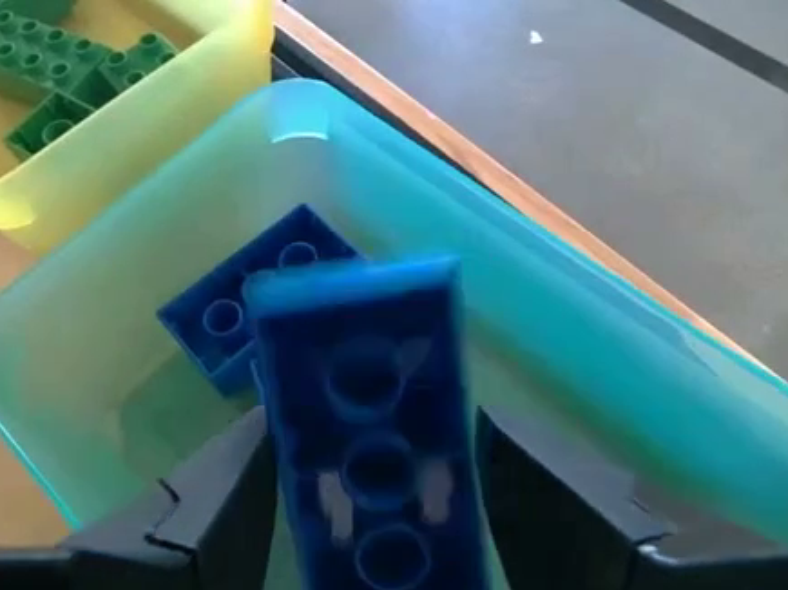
Would the teal bin at pixel (605, 390) get closer to the centre if the camera's view shifted left?
Answer:
No.
To slide the teal bin at pixel (605, 390) toward the centre of the photo, which side of it should you push on, right or left?
Answer:
Right.
